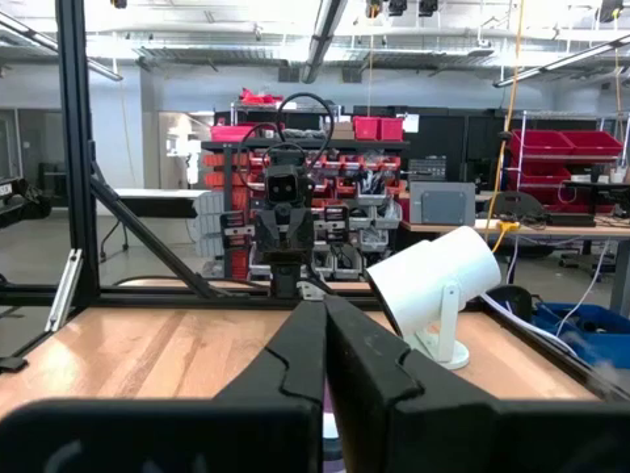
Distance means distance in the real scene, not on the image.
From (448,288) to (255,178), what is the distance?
199.7 cm

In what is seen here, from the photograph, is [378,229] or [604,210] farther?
[604,210]

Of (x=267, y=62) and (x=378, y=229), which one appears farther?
(x=267, y=62)

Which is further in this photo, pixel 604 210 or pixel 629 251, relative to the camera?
pixel 604 210

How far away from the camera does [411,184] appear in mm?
2340

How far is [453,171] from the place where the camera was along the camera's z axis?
13.982 ft

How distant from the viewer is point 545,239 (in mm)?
2478

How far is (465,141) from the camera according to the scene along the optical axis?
4262 mm

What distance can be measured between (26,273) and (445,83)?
15.776ft

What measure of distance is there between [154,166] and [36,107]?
149.6 cm

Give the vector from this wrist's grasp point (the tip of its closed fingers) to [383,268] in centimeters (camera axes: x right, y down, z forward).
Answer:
(8.8, 2.4, 46.4)

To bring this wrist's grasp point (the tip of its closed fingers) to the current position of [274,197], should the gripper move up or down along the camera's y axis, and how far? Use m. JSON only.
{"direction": "up", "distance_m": 0.075}

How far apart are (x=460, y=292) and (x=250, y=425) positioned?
1.806 ft

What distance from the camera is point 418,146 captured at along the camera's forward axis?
423.4 centimetres

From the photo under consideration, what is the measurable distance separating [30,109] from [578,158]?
5.772m

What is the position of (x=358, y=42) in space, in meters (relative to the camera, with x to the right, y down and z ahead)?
(0.494, -2.222, 4.931)

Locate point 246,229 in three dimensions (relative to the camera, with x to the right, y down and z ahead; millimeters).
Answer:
(-102, -11, 618)

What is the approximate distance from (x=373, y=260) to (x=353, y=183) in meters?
0.436

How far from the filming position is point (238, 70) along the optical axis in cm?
518.6

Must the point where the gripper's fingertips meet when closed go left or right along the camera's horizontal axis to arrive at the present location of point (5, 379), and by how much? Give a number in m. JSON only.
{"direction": "left", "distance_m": 0.377}

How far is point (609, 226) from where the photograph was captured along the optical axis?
2.606 meters

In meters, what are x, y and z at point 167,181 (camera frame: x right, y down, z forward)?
(-1.791, -0.660, 5.028)

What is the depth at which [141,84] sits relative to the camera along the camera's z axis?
492.4cm

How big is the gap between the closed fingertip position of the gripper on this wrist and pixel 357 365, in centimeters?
3.6

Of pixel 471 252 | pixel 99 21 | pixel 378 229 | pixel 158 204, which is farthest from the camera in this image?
pixel 99 21

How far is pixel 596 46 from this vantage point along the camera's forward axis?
16.667 ft

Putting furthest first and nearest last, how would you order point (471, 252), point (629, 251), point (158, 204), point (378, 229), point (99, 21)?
1. point (99, 21)
2. point (158, 204)
3. point (629, 251)
4. point (378, 229)
5. point (471, 252)
